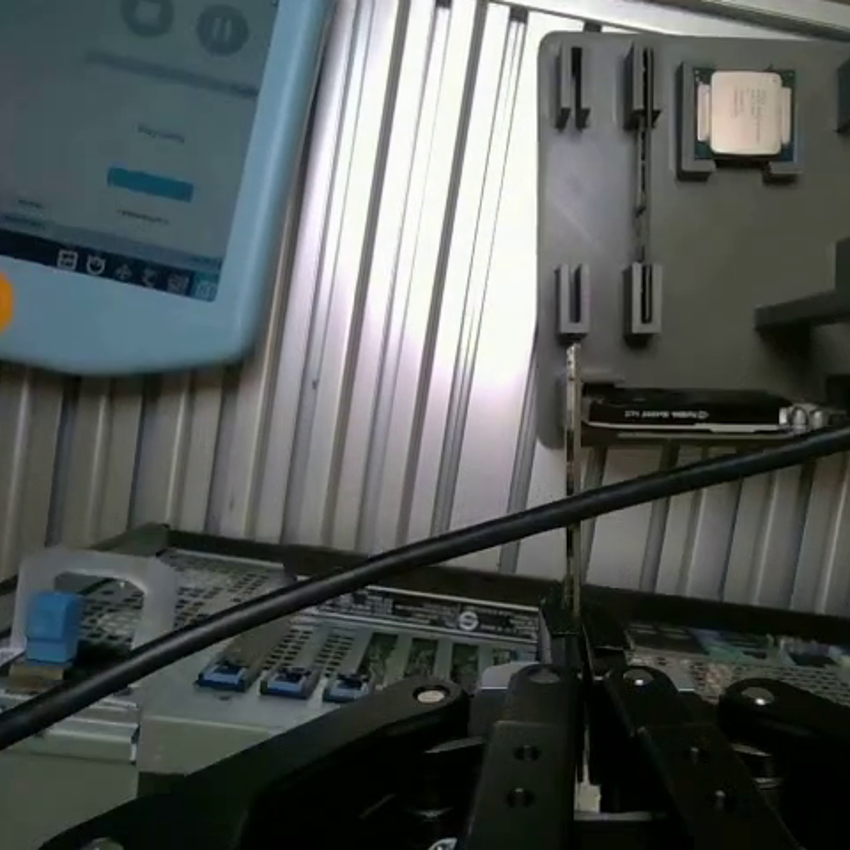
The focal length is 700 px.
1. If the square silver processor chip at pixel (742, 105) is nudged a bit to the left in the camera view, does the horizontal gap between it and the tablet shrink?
yes
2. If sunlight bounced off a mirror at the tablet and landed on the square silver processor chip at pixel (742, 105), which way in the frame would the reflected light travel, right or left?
right
